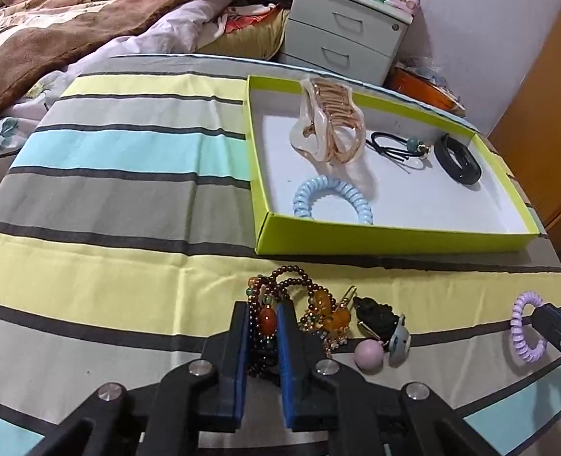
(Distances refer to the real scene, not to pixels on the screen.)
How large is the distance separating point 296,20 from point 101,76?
2.757 ft

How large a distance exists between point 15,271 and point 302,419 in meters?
0.161

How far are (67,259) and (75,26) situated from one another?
0.703 m

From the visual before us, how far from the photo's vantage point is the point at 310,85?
197 millimetres

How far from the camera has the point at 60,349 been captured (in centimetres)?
10.1

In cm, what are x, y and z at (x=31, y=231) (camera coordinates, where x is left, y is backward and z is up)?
(14.5, -12.8, -0.1)

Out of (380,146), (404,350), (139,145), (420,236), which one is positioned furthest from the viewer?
(380,146)

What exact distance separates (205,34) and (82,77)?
0.517 meters

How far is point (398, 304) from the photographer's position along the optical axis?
0.163 metres

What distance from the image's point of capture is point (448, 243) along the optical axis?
17.7cm

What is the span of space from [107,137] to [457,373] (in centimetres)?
28.9

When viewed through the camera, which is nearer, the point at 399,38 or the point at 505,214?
the point at 505,214

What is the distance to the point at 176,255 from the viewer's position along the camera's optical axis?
0.480ft

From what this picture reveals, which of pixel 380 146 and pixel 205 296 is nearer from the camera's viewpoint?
pixel 205 296

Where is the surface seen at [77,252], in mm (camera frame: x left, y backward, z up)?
(108, -131, -13)

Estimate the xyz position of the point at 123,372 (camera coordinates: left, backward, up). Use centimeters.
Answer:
(6.9, -10.6, -6.4)

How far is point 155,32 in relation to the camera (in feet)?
1.444

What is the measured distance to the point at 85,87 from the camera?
0.222m

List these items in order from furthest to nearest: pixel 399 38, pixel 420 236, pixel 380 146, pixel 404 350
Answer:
pixel 399 38
pixel 380 146
pixel 420 236
pixel 404 350

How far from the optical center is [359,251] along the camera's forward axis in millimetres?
167

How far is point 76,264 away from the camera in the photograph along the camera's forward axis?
0.127m

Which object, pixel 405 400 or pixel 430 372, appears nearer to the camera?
pixel 405 400

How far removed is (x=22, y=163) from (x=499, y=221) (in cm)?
43.4
